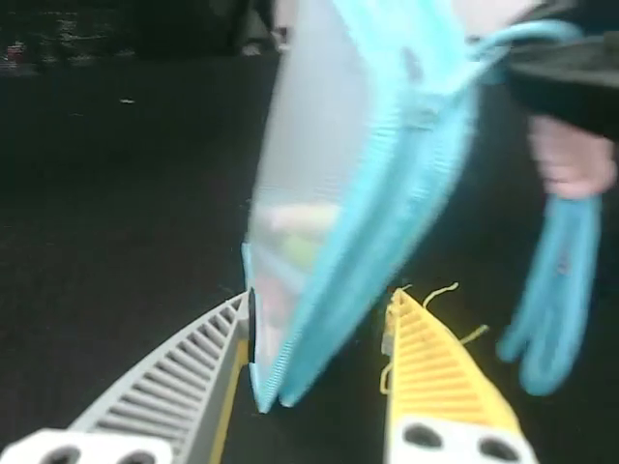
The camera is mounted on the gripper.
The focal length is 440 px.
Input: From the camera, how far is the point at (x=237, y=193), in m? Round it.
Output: The camera is 0.37 m from the point at (x=237, y=193).
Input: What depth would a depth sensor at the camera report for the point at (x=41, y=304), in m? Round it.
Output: I'd say 0.30 m.
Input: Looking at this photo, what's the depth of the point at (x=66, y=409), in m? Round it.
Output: It's 0.26 m away.
